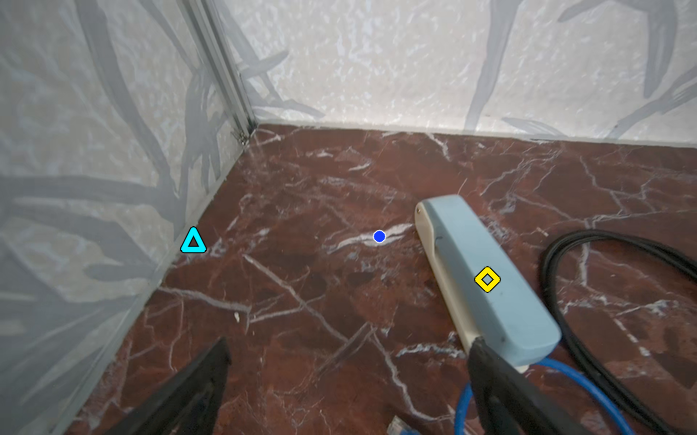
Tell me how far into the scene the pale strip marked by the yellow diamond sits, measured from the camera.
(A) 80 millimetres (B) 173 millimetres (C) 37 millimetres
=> B
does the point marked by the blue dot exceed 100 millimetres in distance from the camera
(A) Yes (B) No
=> A
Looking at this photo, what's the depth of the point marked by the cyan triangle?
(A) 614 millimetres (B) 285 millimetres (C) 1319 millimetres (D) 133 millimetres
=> B
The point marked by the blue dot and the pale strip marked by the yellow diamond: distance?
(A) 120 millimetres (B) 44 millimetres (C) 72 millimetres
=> A
